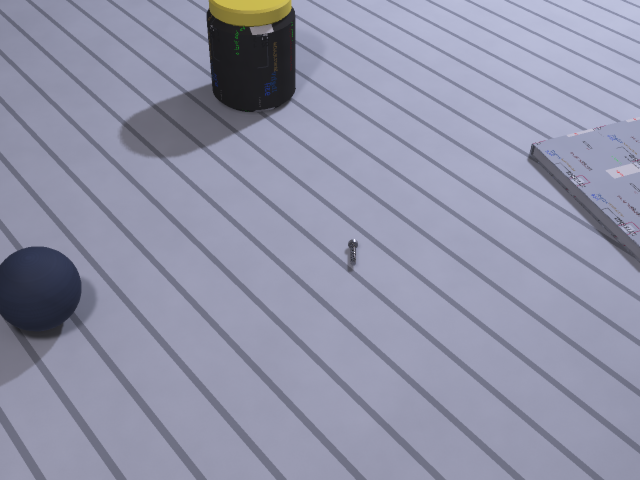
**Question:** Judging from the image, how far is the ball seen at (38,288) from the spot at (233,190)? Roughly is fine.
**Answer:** about 201 millimetres

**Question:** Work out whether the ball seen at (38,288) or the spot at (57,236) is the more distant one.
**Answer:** the spot at (57,236)

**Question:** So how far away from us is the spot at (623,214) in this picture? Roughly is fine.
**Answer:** about 639 millimetres

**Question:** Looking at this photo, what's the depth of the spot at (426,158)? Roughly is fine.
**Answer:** about 712 millimetres

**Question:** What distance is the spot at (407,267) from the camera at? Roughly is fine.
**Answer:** about 609 millimetres

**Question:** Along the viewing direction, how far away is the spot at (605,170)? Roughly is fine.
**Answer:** about 682 millimetres

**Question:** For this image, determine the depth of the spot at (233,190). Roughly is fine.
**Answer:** about 675 millimetres

